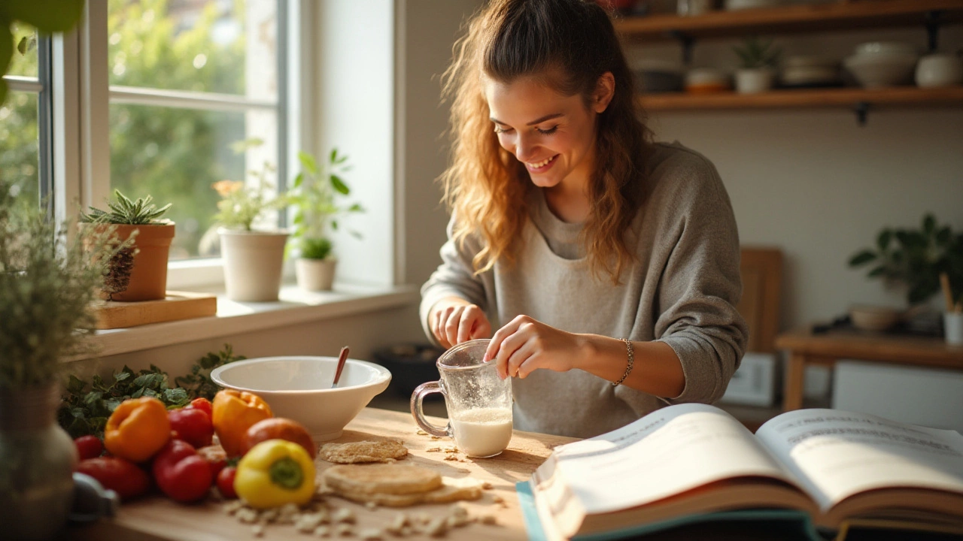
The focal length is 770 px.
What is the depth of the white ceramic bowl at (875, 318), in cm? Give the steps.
Opposite edges: (849, 311), (901, 317)
True span ≈ 17.2 cm
Span in pixels = √((901 − 849)² + (317 − 311)²) = 52 px
Depth = focal length × true span ÷ span in pixels = 770 × 17.2 ÷ 52 = 254.7 cm
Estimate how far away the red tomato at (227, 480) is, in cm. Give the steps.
Opposite edges: (227, 465), (228, 498)
True span ≈ 4.0 cm
Span in pixels = √((228 − 227)² + (498 − 465)²) = 33 px
Depth = focal length × true span ÷ span in pixels = 770 × 4.0 ÷ 33 = 93.3 cm
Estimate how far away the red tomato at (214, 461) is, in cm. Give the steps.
Opposite edges: (200, 448), (219, 472)
True span ≈ 4.0 cm
Span in pixels = √((219 − 200)² + (472 − 448)²) = 31 px
Depth = focal length × true span ÷ span in pixels = 770 × 4.0 ÷ 31 = 99.4 cm
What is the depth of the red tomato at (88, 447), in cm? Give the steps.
Opposite edges: (77, 450), (102, 442)
True span ≈ 3.4 cm
Span in pixels = √((102 − 77)² + (450 − 442)²) = 26 px
Depth = focal length × true span ÷ span in pixels = 770 × 3.4 ÷ 26 = 100.7 cm
